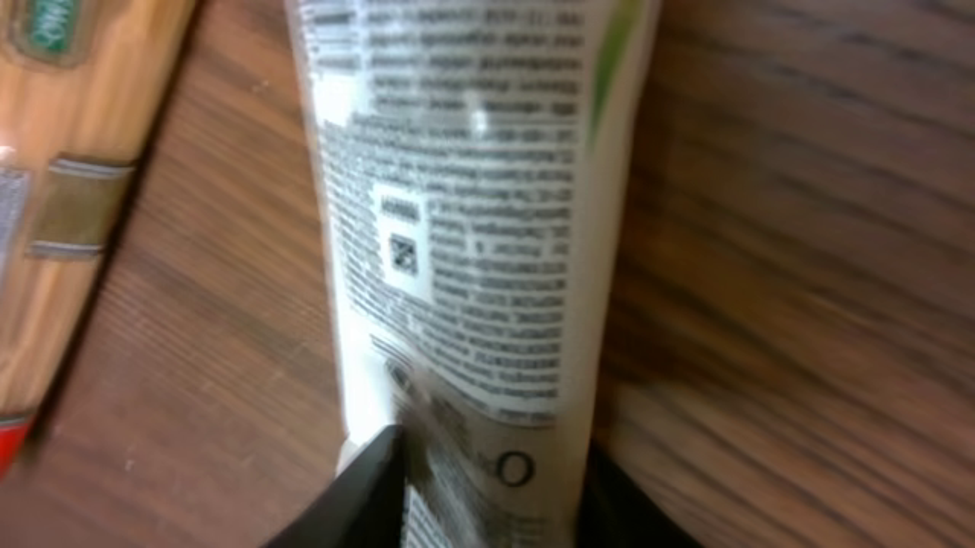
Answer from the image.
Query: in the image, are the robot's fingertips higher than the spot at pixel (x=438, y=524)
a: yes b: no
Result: a: yes
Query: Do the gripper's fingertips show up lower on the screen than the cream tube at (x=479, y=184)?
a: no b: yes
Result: b: yes
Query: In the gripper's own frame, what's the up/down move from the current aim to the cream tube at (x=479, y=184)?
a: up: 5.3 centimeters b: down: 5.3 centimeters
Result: a: up: 5.3 centimeters
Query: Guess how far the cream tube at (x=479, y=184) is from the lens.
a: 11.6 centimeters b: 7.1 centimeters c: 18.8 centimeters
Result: b: 7.1 centimeters
